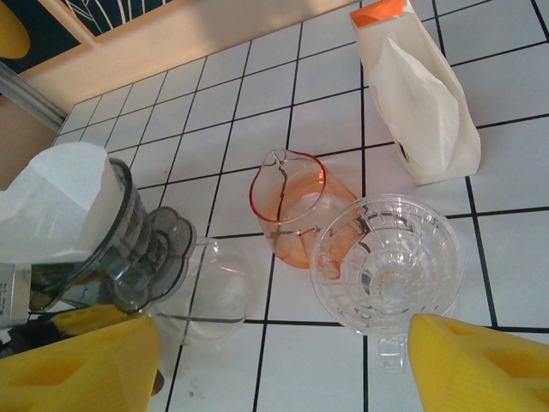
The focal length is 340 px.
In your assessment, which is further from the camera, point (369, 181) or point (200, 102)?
point (200, 102)

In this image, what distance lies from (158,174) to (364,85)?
0.337 meters

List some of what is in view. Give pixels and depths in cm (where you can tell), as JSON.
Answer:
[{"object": "empty clear dripper", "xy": [386, 266]}, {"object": "smoky grey dripper", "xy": [129, 249], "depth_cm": 25.0}, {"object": "white coffee filter", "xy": [60, 197], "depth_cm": 21.9}, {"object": "orange pitcher", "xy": [292, 206], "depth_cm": 39.5}, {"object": "clear glass vessel", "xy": [206, 293]}]

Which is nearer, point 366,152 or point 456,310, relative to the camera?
point 456,310

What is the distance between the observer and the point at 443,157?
0.309 m

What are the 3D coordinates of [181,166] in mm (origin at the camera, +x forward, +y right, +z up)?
(526, -144, 68)

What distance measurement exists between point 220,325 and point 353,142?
25.9cm

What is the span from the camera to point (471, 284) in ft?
0.922

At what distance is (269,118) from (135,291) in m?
0.312

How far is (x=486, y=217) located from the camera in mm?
301

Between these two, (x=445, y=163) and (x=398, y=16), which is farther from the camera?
(x=445, y=163)

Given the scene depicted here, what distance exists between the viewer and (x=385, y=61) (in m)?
0.290

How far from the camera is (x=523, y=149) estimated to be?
0.316m

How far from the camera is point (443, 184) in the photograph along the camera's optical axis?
0.333m

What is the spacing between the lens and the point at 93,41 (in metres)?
0.665

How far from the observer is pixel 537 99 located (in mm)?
334

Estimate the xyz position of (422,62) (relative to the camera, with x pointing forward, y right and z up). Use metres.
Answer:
(0.278, 0.123, 0.122)

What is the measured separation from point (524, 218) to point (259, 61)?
455 mm
